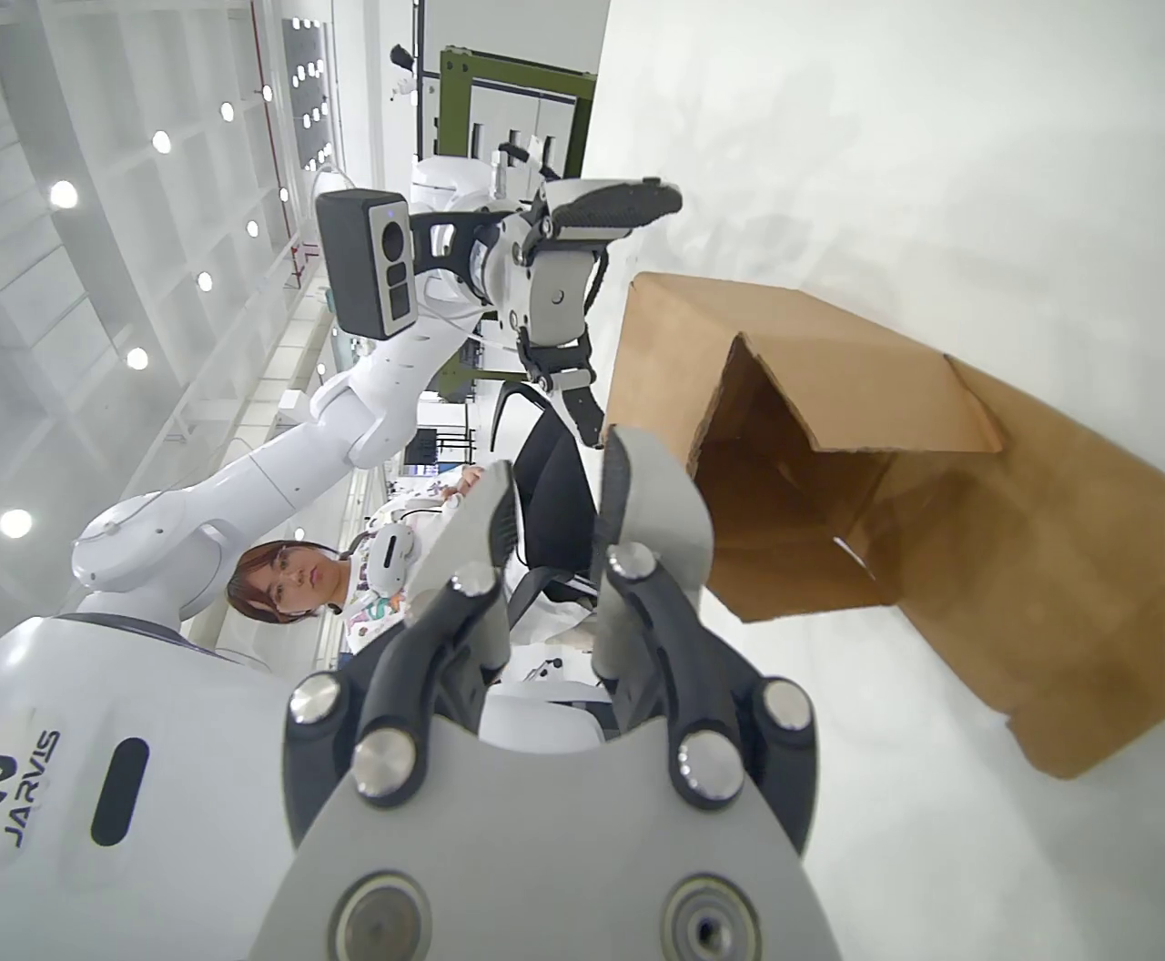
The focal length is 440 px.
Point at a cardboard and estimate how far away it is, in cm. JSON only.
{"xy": [859, 469], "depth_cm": 16.8}
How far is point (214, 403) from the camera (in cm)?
477.7
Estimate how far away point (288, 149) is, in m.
5.260
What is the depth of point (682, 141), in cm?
28.6
